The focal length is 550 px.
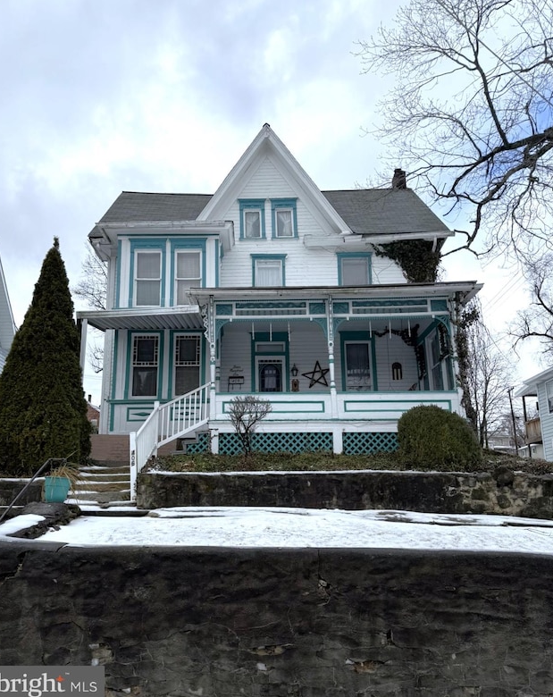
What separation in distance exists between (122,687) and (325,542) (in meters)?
2.04

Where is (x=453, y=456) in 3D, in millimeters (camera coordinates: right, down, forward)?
(3318, 2018, 10427)

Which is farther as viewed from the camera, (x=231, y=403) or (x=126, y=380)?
(x=126, y=380)

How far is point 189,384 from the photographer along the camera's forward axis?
51.9ft

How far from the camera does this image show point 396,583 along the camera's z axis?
4.57 m

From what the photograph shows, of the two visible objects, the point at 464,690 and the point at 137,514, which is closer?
the point at 464,690

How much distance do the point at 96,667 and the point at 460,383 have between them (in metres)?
10.3

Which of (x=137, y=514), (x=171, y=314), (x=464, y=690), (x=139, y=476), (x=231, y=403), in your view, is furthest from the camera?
(x=171, y=314)

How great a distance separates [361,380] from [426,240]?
4.74m

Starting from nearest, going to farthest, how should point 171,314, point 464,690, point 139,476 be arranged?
1. point 464,690
2. point 139,476
3. point 171,314

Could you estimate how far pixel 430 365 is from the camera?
15568 millimetres

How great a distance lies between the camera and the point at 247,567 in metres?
4.59

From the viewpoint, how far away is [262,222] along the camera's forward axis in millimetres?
17465

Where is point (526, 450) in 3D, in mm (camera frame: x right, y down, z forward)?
(21890, 8942, 48670)

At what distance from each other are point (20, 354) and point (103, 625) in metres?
8.38

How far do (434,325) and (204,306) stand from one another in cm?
619

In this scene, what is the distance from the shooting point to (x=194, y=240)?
16.3m

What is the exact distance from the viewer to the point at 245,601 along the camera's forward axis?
14.8 feet

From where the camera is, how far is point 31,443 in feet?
34.8

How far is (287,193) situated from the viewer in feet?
57.8

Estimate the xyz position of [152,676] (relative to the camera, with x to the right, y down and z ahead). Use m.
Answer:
(-0.96, 2.54, 4.31)

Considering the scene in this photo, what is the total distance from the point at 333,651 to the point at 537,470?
7.80m

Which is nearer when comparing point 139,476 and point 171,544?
point 171,544
